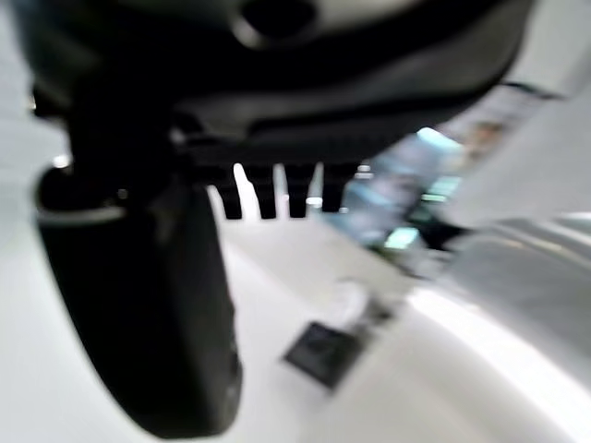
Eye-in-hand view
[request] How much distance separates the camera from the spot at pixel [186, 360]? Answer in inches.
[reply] about 3.2in
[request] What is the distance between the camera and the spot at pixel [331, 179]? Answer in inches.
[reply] about 6.9in
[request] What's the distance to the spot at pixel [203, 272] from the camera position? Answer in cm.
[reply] about 8.4cm
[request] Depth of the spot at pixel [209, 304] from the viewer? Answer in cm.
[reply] about 8.8cm
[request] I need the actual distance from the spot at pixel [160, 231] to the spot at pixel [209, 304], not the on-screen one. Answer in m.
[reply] about 0.033m
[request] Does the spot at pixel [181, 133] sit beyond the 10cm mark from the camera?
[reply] no
